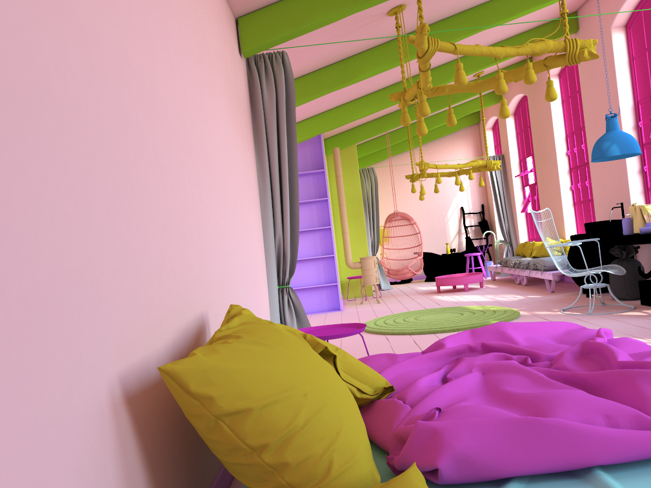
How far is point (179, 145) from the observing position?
8.03 feet

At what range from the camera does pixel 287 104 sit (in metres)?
4.92

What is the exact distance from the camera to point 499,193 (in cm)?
1294

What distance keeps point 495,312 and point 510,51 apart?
11.1 feet

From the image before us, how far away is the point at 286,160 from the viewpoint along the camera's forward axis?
189 inches

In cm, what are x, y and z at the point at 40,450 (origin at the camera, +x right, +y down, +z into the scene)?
(-57, 41, 114)

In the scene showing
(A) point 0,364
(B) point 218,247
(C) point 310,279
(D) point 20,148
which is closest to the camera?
(A) point 0,364

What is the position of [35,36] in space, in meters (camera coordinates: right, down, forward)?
(-0.67, -0.48, 1.32)

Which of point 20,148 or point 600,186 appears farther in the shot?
point 600,186

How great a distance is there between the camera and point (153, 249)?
1.97 m

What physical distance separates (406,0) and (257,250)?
3000 millimetres

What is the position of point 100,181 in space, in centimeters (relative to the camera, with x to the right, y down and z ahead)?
(-62, -17, 159)

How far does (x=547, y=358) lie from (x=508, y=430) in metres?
0.99

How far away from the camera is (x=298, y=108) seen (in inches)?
310

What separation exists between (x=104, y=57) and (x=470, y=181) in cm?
1377

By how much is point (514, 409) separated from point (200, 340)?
1.28m

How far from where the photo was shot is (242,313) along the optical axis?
7.25 feet

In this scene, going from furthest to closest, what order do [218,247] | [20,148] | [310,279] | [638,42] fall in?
[310,279], [638,42], [218,247], [20,148]

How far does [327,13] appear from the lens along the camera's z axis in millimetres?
4550

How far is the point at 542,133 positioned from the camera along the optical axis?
10425mm

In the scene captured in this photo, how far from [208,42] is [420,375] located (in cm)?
222

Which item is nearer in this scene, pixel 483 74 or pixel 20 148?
pixel 20 148

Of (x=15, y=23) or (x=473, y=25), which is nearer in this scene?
(x=15, y=23)
